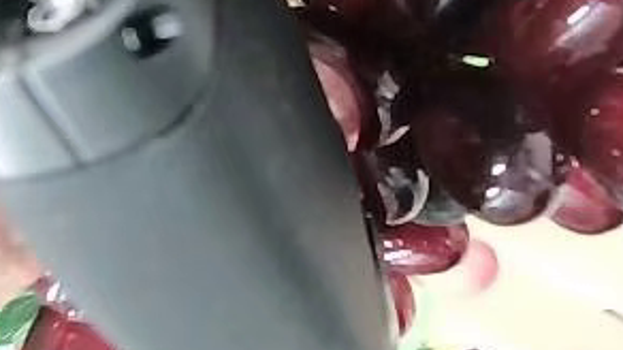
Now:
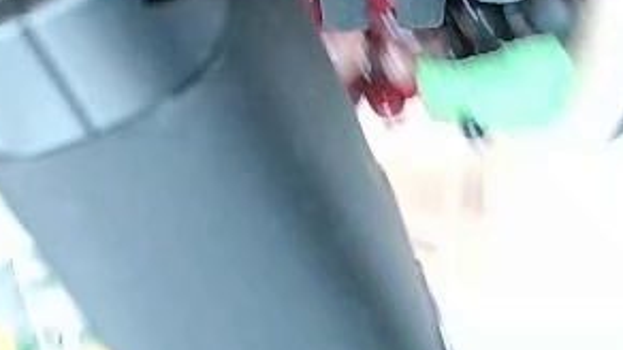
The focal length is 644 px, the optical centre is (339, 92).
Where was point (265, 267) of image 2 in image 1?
moved
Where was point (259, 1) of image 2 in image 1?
on the gripper
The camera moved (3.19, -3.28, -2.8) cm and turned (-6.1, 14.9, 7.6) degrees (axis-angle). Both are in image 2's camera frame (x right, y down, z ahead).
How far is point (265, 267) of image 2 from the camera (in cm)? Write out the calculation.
Match in image 1: it moved, so can't triangulate
Depth: about 6.1 cm
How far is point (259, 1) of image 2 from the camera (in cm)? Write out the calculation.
Match in image 1: it moves with the camera, so can't triangulate
Depth: about 5.7 cm
